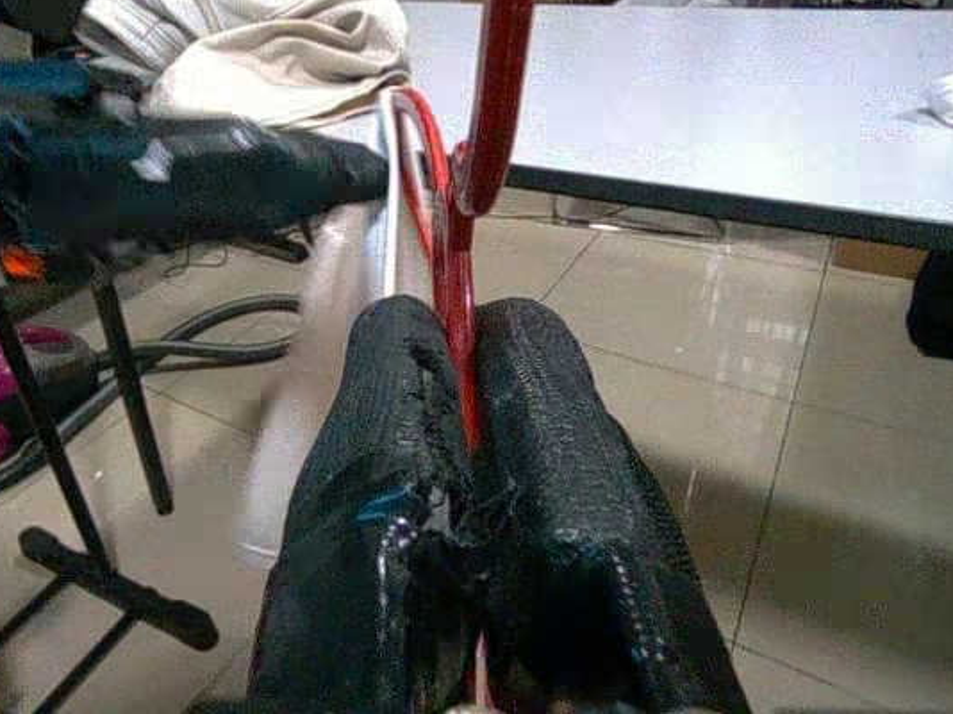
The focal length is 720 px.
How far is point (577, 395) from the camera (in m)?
0.07
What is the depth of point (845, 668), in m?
0.86
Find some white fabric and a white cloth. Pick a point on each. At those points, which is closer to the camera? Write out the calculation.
White fabric: pixel (952, 93), depth ≈ 52.5 cm
White cloth: pixel (273, 49), depth ≈ 73.0 cm
Depths: 52.5 < 73.0
Closer: white fabric
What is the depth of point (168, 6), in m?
0.74
